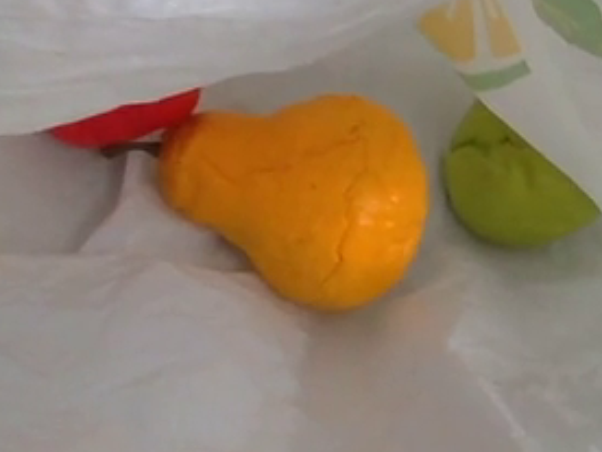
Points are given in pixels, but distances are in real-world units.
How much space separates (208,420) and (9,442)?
60mm

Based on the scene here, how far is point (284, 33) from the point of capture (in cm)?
18.6

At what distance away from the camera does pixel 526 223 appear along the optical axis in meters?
0.34

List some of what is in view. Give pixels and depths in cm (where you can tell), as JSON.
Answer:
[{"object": "plastic bag", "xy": [221, 407], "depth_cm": 26.2}, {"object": "green fruit", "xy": [518, 184], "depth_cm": 33.1}, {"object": "red fruit", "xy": [125, 119]}, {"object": "orange pear-shaped fruit", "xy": [308, 199], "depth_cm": 26.9}]

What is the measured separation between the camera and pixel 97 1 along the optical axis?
16.9 centimetres

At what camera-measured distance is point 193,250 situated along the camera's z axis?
28.9 cm

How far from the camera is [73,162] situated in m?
0.29

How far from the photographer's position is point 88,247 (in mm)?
270

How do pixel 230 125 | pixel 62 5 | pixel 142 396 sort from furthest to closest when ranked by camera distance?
pixel 230 125
pixel 142 396
pixel 62 5

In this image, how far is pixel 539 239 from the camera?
347 mm

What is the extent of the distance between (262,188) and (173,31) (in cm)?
10.0

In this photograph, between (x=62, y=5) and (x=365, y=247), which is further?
(x=365, y=247)

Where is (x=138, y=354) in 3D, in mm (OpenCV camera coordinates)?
(-50, 40, 258)

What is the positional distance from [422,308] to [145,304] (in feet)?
0.35

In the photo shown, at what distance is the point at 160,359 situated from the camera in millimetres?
261

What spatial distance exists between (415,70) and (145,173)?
0.485 ft

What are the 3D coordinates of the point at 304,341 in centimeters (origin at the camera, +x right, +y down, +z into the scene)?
(0.1, 4.0, 28.9)

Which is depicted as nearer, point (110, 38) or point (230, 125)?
point (110, 38)
